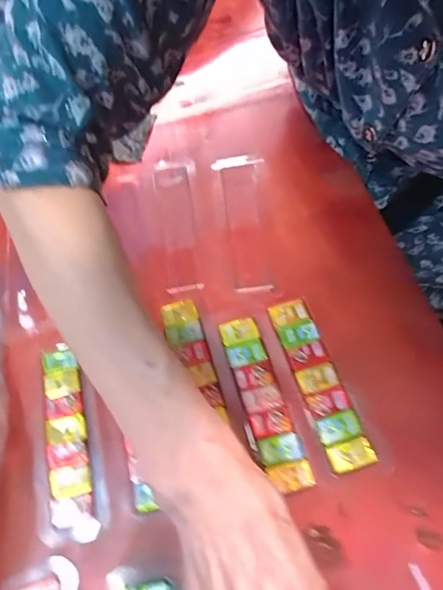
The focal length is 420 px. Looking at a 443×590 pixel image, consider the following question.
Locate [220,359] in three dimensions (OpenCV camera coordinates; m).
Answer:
(-0.001, 0.046, 0.294)

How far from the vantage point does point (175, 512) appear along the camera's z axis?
0.636ft

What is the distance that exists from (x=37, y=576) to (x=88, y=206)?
0.724 feet

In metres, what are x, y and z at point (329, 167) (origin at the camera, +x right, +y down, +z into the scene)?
(0.093, -0.110, 0.384)

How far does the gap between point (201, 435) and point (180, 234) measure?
7.71 inches

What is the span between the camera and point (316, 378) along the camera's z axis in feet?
0.930

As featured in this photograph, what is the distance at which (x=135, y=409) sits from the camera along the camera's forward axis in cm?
20.8

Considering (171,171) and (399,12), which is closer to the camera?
(399,12)

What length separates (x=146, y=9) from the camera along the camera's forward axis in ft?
0.695

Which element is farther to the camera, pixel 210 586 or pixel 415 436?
pixel 415 436

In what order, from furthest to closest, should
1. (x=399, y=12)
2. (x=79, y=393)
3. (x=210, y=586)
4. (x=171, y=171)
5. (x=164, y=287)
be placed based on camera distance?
(x=171, y=171) → (x=164, y=287) → (x=79, y=393) → (x=399, y=12) → (x=210, y=586)

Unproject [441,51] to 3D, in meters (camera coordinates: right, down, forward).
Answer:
(0.109, -0.120, 0.226)

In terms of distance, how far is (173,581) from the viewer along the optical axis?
0.233m

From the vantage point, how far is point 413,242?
0.378m

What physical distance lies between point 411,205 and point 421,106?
0.161 m

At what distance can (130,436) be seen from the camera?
20.6 centimetres

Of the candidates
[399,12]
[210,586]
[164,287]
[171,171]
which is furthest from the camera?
[171,171]

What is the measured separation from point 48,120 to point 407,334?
0.265 metres

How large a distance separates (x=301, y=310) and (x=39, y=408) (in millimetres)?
205

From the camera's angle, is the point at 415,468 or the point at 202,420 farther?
the point at 415,468

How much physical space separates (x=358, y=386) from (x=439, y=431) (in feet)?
0.177

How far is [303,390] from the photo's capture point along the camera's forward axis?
0.281m

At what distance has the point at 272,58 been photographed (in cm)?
70.6
